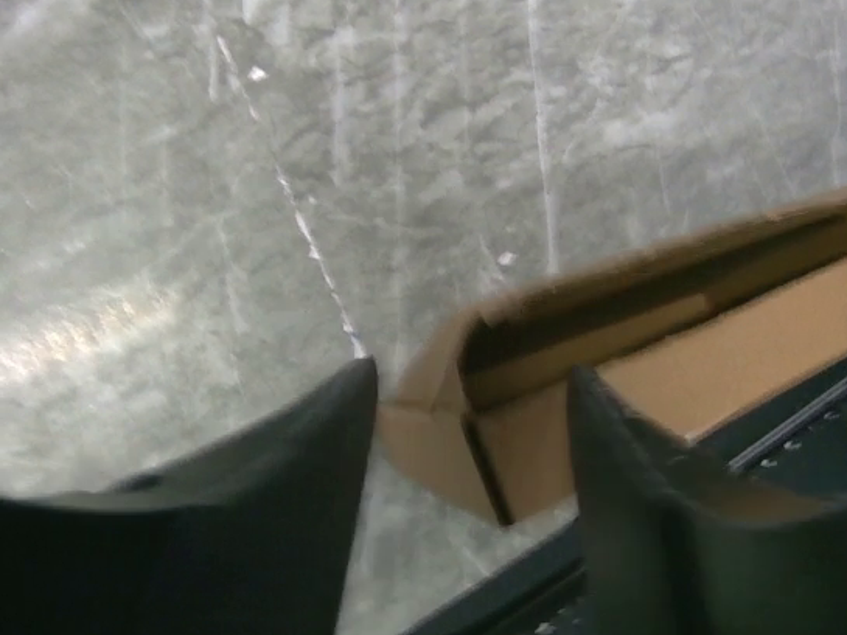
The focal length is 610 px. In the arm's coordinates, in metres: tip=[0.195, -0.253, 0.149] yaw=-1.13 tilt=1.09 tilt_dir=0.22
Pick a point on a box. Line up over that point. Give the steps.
Box: pixel (836, 289)
Spot straight below the gripper: (366, 385)
Error right in the image ≈ 0.133 m
Error up in the image ≈ 0.033 m
Image right, in the arm's axes = (cos(yaw), sin(yaw)) = (cos(-1.13), sin(-1.13)) = (0.427, -0.904)
Image up, in the arm's axes = (-sin(yaw), cos(yaw)) = (0.904, 0.427)
Move = error right × image right + error up × image up = 0.133 × (0.427, -0.904) + 0.033 × (0.904, 0.427) = (0.087, -0.106) m
New position = tip + move = (0.195, -0.253) + (0.087, -0.106) = (0.282, -0.359) m
Distance to move = √(0.087² + (-0.106)²) = 0.137 m
Already lined up (within 0.02 m)? 0.137 ≥ 0.02, so no
